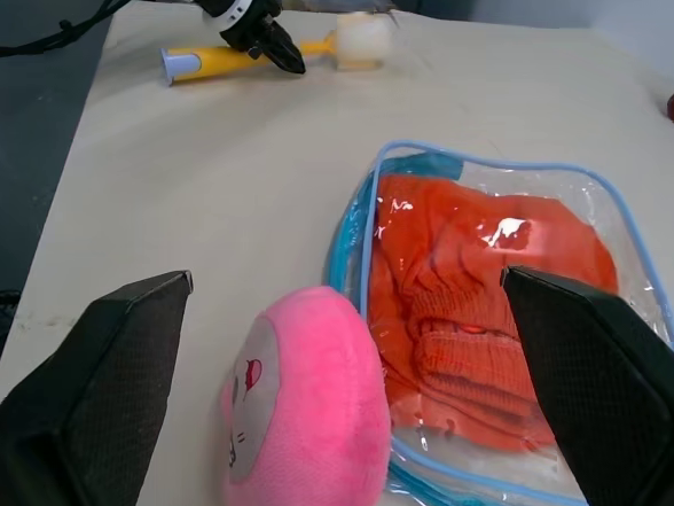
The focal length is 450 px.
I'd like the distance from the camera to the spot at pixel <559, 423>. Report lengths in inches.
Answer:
3.1
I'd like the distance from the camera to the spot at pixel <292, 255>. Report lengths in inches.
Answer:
12.6
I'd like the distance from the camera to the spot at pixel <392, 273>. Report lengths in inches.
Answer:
10.6
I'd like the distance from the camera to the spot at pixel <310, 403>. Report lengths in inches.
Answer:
5.8
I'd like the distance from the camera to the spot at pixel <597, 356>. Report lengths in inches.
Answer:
2.7
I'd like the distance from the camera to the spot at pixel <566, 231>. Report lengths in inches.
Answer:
12.3
